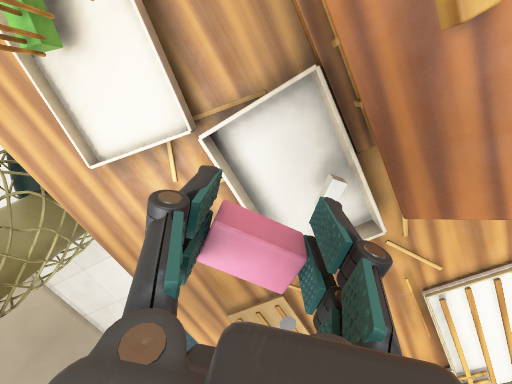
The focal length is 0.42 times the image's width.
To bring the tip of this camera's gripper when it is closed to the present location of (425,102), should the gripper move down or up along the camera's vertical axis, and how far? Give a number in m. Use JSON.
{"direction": "up", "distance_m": 0.080}

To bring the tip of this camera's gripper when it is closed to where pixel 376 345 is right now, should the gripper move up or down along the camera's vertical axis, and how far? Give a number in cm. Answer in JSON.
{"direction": "down", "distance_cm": 1.9}

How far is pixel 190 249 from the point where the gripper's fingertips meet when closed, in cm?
4.3

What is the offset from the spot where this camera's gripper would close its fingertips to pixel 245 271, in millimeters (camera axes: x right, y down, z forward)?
(-9, 26, 4)

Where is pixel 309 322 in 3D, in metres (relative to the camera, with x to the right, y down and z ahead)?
(0.122, 0.298, 0.513)

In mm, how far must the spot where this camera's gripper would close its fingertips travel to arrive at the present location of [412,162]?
130

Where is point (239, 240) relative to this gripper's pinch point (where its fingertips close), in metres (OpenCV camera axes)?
(-0.012, 0.005, -0.006)

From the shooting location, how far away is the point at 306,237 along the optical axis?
15.0 centimetres

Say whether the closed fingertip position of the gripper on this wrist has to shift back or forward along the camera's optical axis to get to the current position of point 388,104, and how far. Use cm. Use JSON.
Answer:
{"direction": "forward", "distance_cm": 2.3}

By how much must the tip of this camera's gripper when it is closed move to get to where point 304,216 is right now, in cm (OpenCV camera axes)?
(8.1, 2.0, 25.2)

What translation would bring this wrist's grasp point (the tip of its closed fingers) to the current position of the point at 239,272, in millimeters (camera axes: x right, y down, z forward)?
(-13, 27, 5)

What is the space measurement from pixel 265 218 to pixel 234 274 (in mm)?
40

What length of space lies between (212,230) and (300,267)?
5.6cm

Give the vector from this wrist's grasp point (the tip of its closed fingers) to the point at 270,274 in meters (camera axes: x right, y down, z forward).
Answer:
(0.006, 0.028, 0.003)

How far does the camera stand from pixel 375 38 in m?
0.140

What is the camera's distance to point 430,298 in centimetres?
44.8

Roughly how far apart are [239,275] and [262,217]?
1.54 inches

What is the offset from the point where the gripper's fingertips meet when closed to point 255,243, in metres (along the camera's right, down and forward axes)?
(-0.003, 0.007, -0.006)

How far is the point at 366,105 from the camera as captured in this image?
0.543 feet

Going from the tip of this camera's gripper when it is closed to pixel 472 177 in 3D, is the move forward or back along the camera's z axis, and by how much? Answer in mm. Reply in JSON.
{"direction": "forward", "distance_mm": 19}
